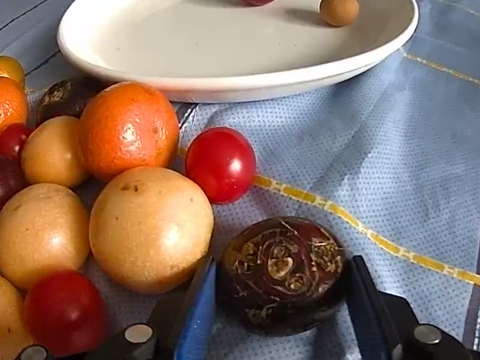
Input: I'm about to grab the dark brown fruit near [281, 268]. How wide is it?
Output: approximately 3.8cm
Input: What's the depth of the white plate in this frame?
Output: approximately 25.4cm
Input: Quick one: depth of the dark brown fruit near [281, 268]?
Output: approximately 10.8cm
